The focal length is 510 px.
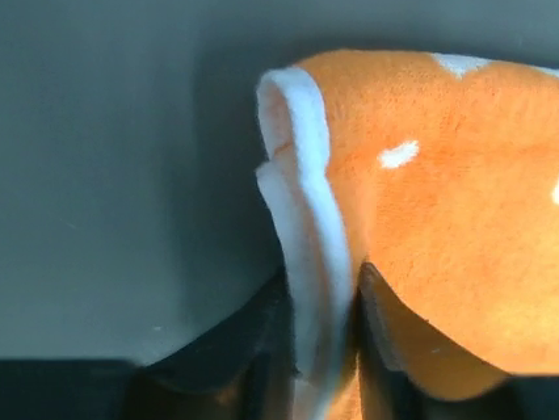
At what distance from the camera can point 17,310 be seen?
12.4 cm

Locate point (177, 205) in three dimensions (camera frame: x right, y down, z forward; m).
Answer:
(-0.025, -0.001, 0.130)

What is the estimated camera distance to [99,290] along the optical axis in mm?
130

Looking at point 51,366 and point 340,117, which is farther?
point 340,117

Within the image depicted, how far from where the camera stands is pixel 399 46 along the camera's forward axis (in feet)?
0.446

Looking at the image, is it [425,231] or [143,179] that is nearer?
[143,179]

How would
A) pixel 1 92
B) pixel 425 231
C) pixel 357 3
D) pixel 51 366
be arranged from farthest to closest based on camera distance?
pixel 425 231 > pixel 357 3 > pixel 1 92 > pixel 51 366

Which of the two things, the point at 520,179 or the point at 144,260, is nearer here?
the point at 144,260

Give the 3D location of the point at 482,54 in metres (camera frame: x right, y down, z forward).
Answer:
(0.061, -0.047, 0.148)

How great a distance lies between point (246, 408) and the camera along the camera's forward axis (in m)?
0.071

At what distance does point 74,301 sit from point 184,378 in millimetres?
70

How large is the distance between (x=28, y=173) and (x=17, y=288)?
28 millimetres

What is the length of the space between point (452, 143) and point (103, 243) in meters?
0.093

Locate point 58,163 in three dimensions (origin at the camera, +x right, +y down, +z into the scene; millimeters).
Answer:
(-48, -10, 114)

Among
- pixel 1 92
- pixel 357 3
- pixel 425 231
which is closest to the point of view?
pixel 1 92

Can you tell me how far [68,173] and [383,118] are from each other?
0.238ft

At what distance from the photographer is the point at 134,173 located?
0.400 ft

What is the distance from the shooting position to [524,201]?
15.8cm

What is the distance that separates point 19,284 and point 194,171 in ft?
0.156

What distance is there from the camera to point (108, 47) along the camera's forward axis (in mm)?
109

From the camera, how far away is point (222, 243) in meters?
0.139

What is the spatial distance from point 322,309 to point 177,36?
7.0cm

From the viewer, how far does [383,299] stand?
110mm
